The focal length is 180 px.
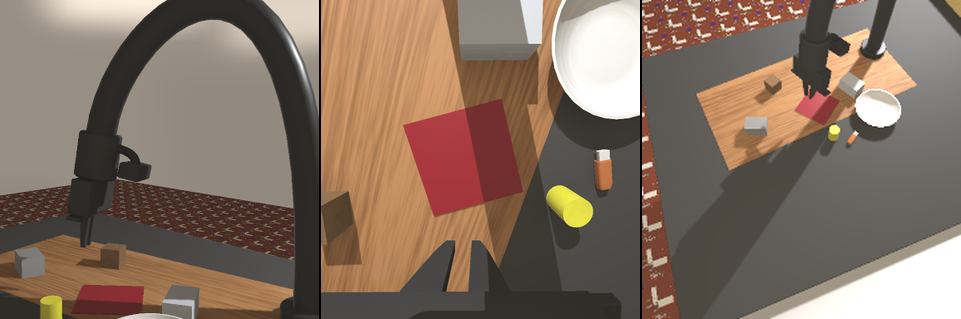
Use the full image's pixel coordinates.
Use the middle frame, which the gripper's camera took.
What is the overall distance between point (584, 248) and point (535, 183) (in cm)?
11.3

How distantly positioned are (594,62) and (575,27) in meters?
0.040

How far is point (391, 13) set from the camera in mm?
179

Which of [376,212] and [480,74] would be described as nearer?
[480,74]

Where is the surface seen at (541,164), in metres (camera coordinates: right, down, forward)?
(0.071, 0.006, 0.216)

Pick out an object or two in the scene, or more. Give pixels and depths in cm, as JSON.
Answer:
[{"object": "plug", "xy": [603, 169], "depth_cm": 20.8}, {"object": "cylinder", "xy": [569, 206], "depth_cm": 18.2}, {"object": "tile", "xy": [465, 157], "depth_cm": 20.6}, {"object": "bowl", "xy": [599, 55], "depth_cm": 19.3}, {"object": "block", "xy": [499, 29], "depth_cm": 15.2}]

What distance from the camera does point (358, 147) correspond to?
0.200 m

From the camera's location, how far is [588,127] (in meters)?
0.211

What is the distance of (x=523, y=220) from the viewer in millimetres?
227

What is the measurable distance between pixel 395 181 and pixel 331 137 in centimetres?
8.0

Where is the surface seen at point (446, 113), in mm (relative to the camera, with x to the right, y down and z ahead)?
(-36, -49, 197)

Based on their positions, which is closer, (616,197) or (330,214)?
(330,214)

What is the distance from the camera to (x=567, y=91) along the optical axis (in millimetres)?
174

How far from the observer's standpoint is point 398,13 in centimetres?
17.9

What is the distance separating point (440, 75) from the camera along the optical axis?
19.2 cm

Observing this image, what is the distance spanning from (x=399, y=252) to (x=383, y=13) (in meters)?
0.260

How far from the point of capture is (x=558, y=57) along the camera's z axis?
0.178m
